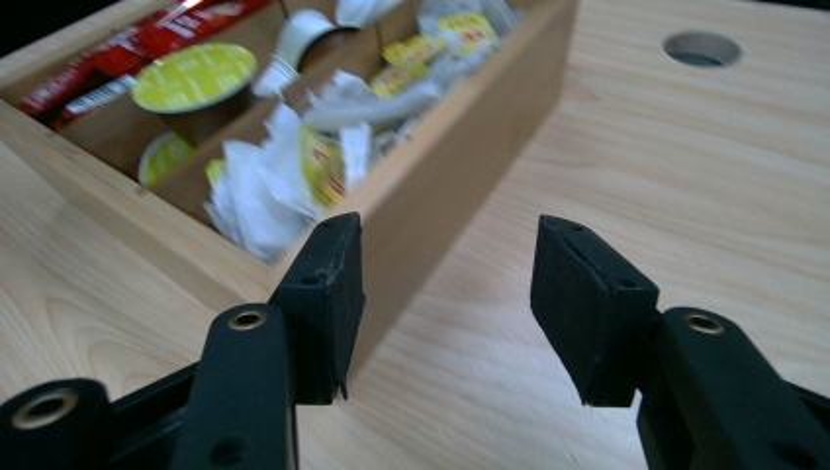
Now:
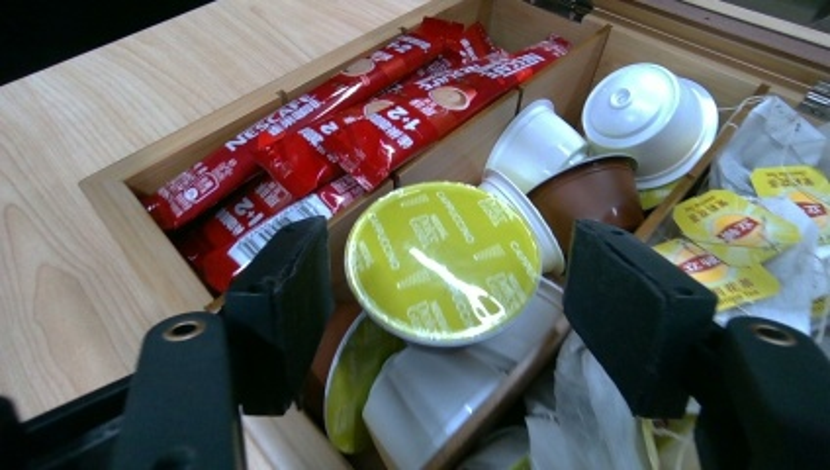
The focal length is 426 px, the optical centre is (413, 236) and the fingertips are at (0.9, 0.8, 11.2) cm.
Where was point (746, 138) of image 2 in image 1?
[439, 3]
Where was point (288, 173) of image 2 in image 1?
[109, 66]
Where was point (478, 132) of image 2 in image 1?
[250, 28]
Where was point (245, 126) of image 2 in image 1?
[82, 51]
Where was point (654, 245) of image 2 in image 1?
[375, 76]
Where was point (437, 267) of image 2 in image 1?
[188, 80]
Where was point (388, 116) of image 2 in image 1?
[178, 22]
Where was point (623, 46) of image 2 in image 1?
out of view
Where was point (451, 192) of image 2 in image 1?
[207, 49]
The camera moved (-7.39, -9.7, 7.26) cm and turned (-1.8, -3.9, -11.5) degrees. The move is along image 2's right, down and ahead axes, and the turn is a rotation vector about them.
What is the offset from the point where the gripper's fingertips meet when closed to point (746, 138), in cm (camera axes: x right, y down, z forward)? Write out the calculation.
Match in image 1: (439, 3)
Lens distortion: small
With the camera's turn undone = (439, 3) rotated by (1.8, 3.9, 11.5) degrees = (518, -4)
Disparity in x = 518 - 746 = -228 px
Pixels from centre = 518 - 413 = 105 px
Depth = (focal length · move right - pixels from centre · move ahead) / disparity = (426 · (-7.39) - 105 · 7.26) / (-228) = (-3148.14 - 762.3) / (-228) = -3910.44 / (-228) = 17.2 cm
Right of the camera = (x - centre x) · depth / focal length = (746 - 413) · 17.2 / 426 = 13.4 cm
Down from the camera = (y - centre y) · depth / focal length = (138 - 236) · 17.2 / 426 = -4.0 cm
Offset = (right, down, depth) - fingertips = (13.4, -4.0, 17.2) - (0.9, 0.8, 11.2) = (12.5, -4.8, 6.0) cm
Between the fingers? no
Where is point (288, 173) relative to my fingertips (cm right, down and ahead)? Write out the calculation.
Match in image 1: (109, 66)
Lens distortion: small
With the camera's turn undone = (109, 66) rotated by (1.8, 3.9, 11.5) degrees = (186, 5)
Disparity in y = 5 - 173 = -168 px
Pixels from centre = 5 - 236 = -231 px
Depth = (focal length · move down - pixels from centre · move ahead) / disparity = (426 · (-9.7) - (-231) · 7.26) / (-168) = (-4132.2 - (-1677.06)) / (-168) = -2455.14 / (-168) = 14.6 cm
Right of the camera = (x - centre x) · depth / focal length = (288 - 413) · 14.6 / 426 = -4.3 cm
Down from the camera = (y - centre y) · depth / focal length = (173 - 236) · 14.6 / 426 = -2.2 cm
Offset = (right, down, depth) - fingertips = (-4.3, -2.2, 14.6) - (0.9, 0.8, 11.2) = (-5.2, -3.0, 3.4) cm
Between the fingers? no
